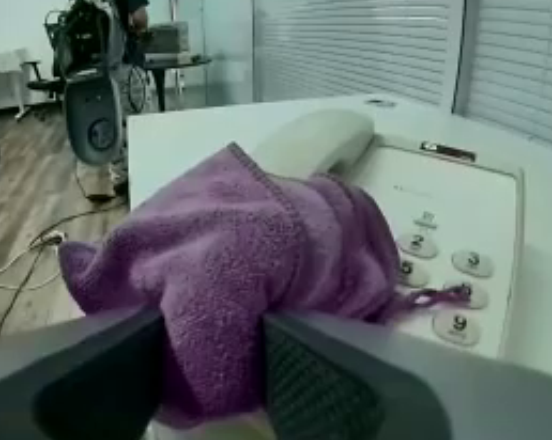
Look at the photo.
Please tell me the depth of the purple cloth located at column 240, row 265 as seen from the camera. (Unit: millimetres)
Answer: about 106 mm
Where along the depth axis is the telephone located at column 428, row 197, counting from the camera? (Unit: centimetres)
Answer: about 19.3 cm
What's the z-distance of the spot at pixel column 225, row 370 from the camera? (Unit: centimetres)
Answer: about 10.1 cm
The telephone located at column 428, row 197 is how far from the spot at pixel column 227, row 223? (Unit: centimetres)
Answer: about 13.6 cm
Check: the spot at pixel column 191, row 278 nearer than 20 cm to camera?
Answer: yes
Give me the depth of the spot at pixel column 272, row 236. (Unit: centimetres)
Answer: about 11.1 cm
